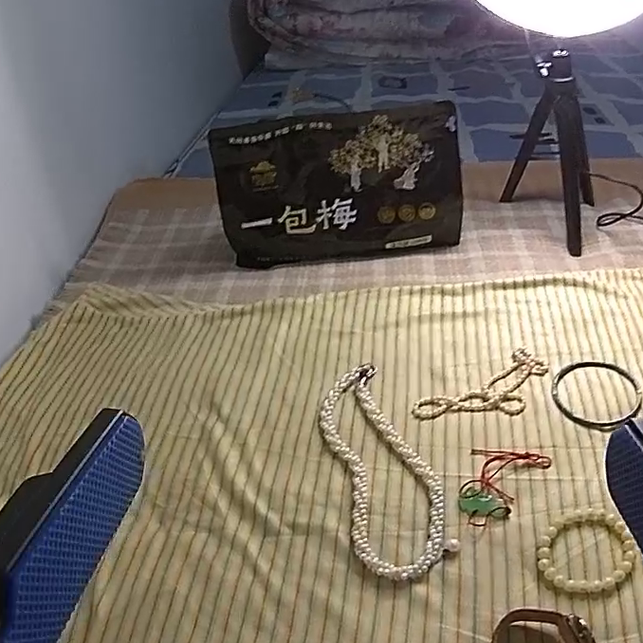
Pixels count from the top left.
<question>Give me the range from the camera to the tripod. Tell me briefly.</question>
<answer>Looking through the camera, the tripod is about 55.8 centimeters away.</answer>
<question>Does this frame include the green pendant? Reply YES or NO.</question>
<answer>YES</answer>
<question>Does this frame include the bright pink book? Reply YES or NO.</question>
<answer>NO</answer>
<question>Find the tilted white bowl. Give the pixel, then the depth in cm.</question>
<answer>This image doesn't seem to have a tilted white bowl in it.</answer>
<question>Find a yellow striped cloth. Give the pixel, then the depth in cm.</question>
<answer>226,377, 45.0 centimeters</answer>
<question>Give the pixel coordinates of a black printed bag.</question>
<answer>339,202</answer>
